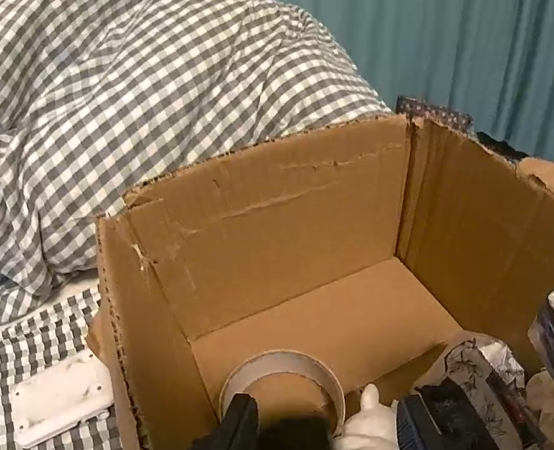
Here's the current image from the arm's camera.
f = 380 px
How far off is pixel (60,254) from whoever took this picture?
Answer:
324 millimeters.
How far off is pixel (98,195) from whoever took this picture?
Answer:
320 millimeters.
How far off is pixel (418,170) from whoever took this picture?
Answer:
291 millimeters.
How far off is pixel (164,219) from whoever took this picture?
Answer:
240 millimeters.
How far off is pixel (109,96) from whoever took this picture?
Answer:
319 millimeters.
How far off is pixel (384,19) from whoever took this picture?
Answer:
1439 millimeters.
